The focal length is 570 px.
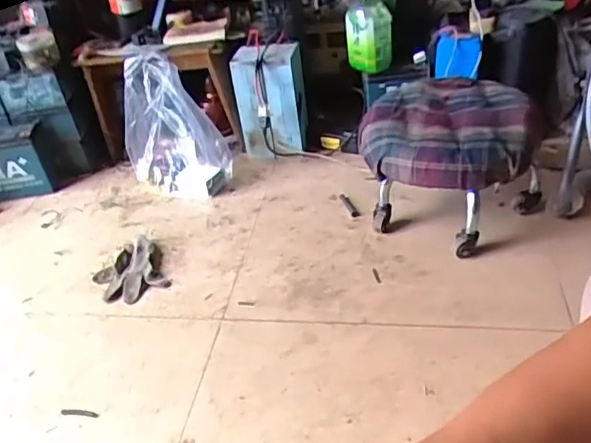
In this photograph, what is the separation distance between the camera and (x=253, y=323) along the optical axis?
1.04m

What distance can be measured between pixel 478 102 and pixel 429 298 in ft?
1.34

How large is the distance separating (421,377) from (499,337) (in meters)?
0.16

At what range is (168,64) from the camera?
1.28 m

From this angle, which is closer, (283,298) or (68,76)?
(283,298)

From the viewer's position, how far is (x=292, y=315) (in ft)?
3.40

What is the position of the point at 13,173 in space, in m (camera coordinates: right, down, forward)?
(-0.714, -0.121, 1.444)

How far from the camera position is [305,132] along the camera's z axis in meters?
1.49

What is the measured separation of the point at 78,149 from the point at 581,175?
1.23 metres

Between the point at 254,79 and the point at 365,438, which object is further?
the point at 254,79

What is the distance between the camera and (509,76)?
1.37m

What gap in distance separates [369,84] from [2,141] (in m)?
0.93

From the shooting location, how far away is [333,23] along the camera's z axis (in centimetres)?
154.7

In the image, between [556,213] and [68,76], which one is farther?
[68,76]

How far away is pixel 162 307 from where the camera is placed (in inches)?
42.97

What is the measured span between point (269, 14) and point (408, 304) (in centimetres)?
83.0

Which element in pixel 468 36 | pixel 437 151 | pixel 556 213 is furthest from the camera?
pixel 468 36

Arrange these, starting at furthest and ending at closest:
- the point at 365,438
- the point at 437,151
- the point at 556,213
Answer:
1. the point at 556,213
2. the point at 437,151
3. the point at 365,438

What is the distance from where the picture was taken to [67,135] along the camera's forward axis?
1.48 metres

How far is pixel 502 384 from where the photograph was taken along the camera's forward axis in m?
0.32

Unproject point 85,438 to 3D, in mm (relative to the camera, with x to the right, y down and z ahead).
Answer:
(-322, 333, 876)

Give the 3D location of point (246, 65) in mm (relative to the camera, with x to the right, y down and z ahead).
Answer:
(-118, -374, 1372)

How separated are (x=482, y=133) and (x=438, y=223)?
0.24 meters
